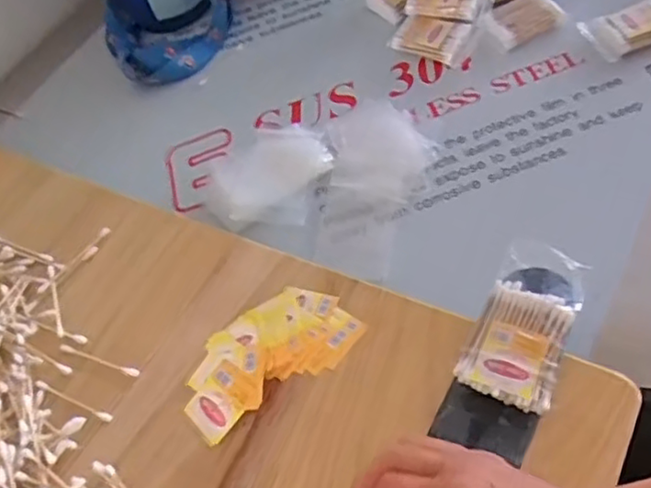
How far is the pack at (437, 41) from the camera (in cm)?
70.6
